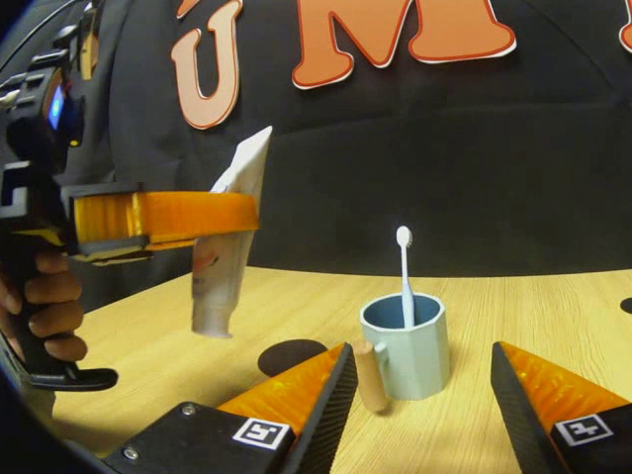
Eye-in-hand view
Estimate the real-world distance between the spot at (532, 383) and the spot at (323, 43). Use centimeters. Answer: 53.4
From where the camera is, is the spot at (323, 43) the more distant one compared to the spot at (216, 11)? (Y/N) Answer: N
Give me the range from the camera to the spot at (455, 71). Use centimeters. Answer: 34.0
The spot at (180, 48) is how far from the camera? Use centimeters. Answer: 62.5
